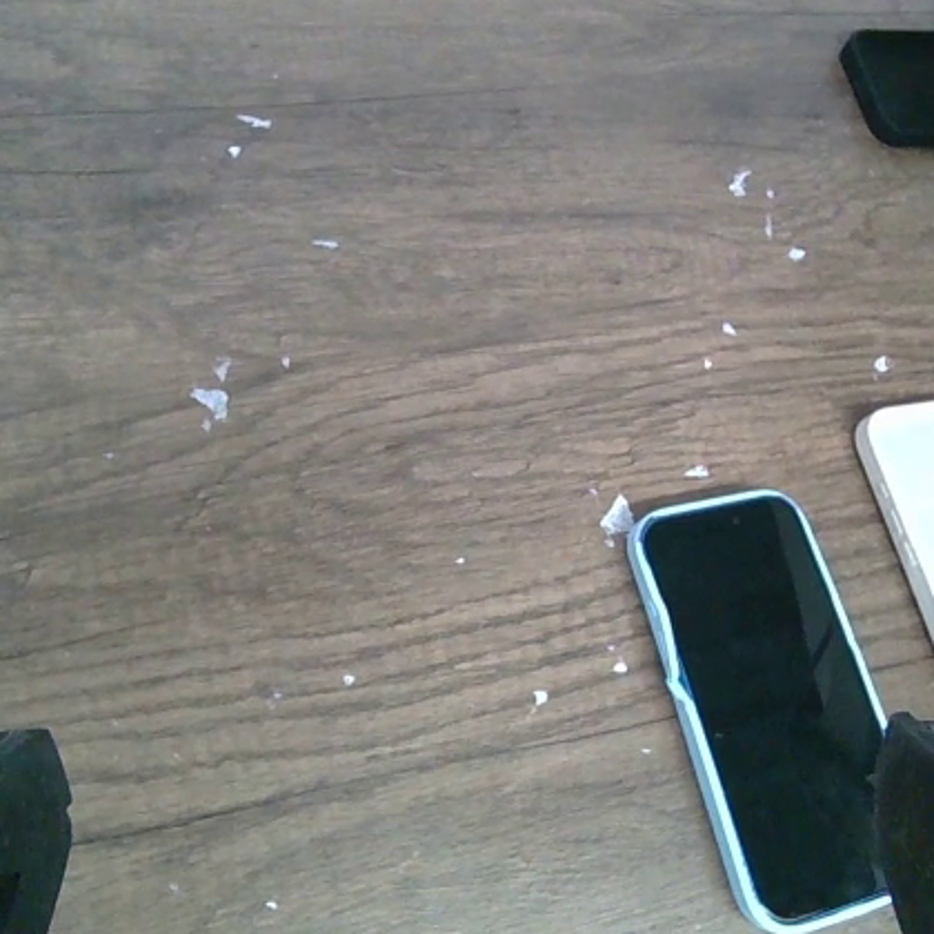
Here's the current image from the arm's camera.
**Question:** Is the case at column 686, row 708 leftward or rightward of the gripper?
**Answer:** Right for the case at column 686, row 708.

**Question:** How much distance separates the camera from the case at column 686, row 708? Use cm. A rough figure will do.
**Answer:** It's roughly 31 centimeters from the lens.

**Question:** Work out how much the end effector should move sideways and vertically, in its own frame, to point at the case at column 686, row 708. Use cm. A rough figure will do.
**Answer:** The gripper should go 8 centimeters right and 14 centimeters down.

